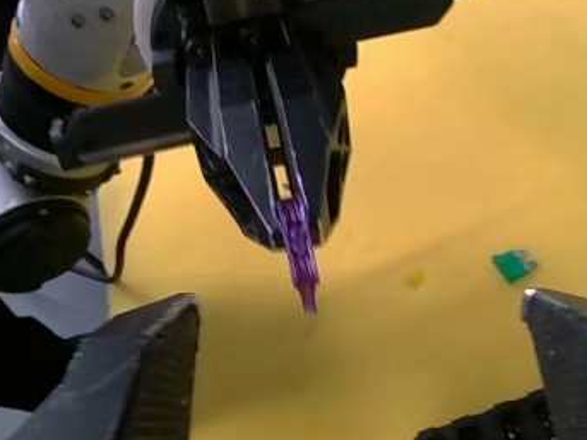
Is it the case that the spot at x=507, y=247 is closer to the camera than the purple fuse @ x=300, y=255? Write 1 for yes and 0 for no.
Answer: 0
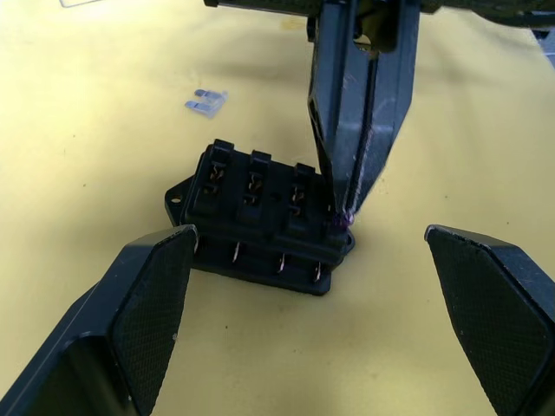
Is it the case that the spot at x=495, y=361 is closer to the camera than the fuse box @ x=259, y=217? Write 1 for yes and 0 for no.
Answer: 1
